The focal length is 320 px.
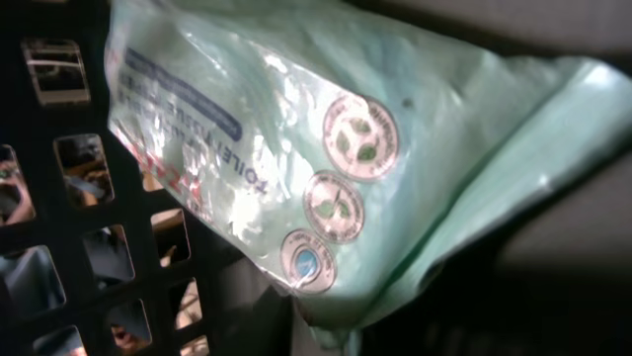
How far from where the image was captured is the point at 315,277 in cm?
7.1

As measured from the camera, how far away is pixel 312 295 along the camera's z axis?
0.075 meters

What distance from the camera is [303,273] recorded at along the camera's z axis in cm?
7.2

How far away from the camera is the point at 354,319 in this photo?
0.246 feet

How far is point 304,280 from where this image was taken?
0.235 feet
